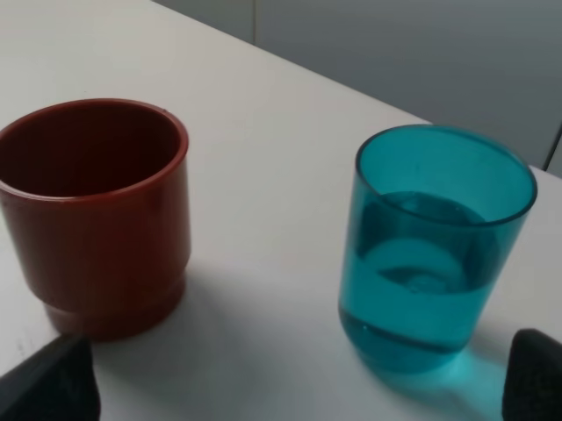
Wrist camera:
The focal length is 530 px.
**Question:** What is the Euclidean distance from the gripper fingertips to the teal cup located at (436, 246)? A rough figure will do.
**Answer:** 10 centimeters

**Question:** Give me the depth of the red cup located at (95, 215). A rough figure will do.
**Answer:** 20 centimeters

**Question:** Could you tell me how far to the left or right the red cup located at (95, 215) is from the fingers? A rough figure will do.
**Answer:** left by 7 centimeters

